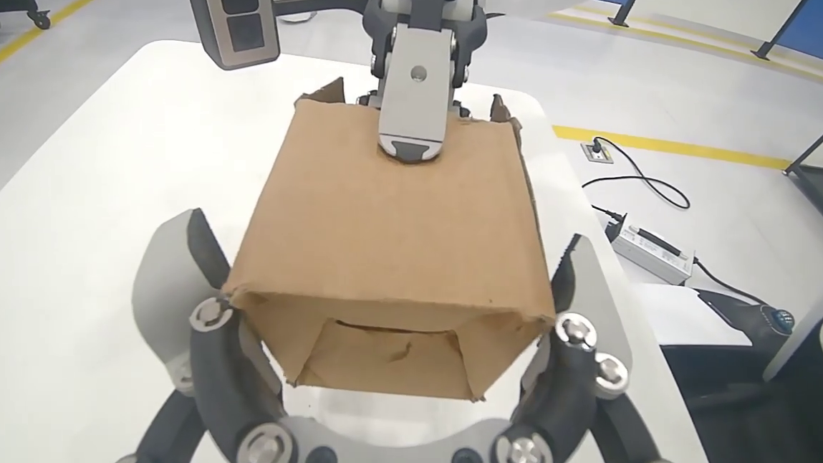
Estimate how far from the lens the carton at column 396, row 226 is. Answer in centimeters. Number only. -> 9.4
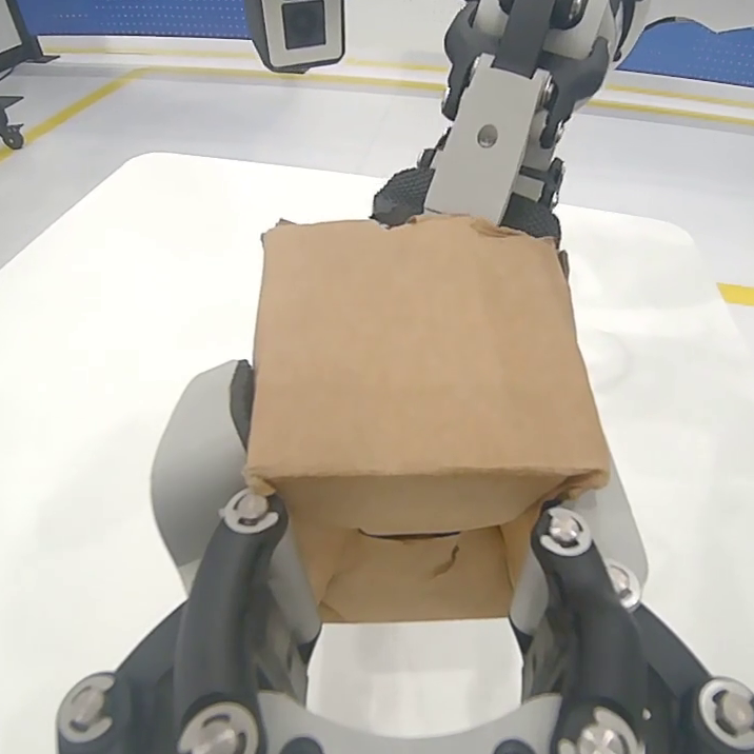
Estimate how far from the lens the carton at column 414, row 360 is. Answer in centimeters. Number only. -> 10.4
